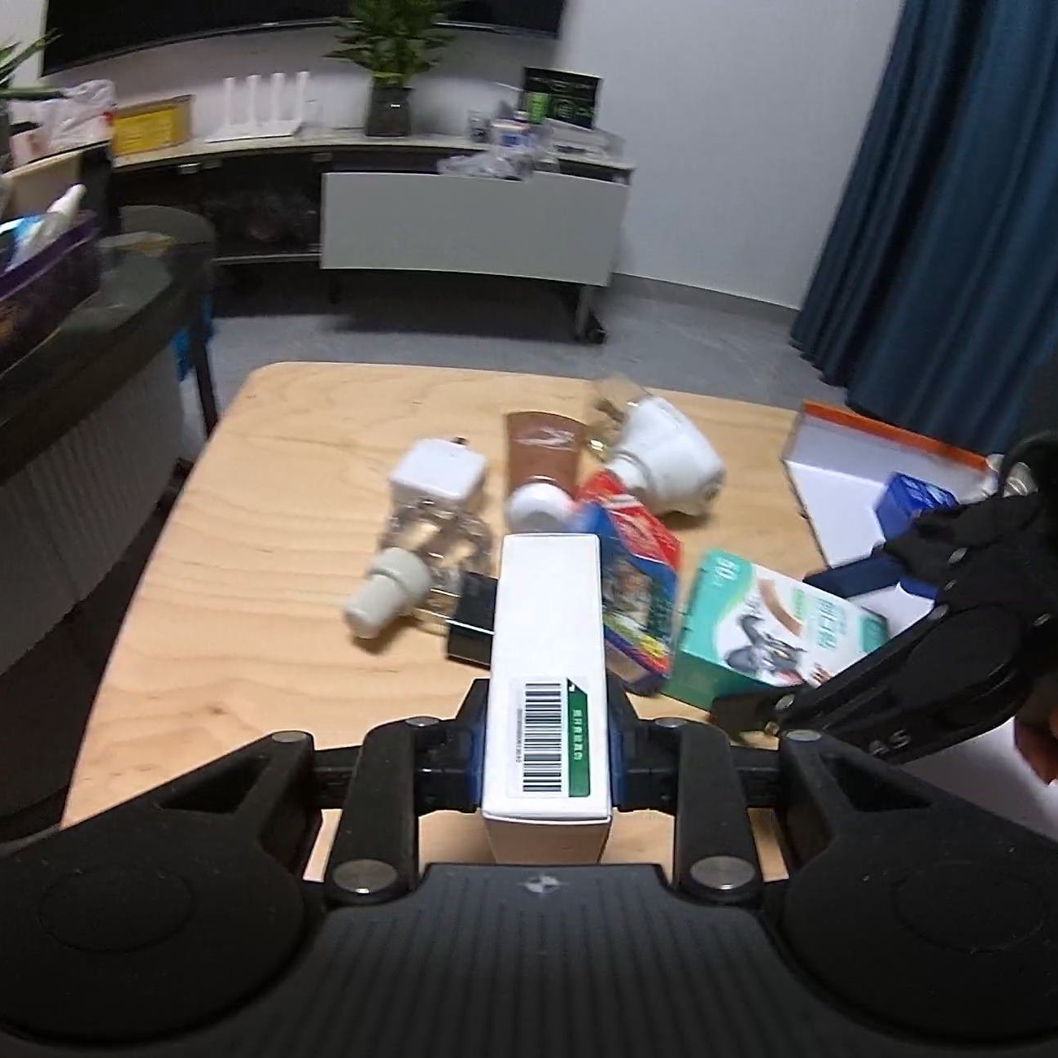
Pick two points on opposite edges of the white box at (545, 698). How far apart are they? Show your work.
Physical span ≈ 2.4 cm
Edges: (488, 698), (605, 698)
Apparent span = 605 − 488 = 117 px
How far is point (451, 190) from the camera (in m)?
1.01
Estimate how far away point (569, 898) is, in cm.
5.7
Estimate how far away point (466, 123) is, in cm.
121.2
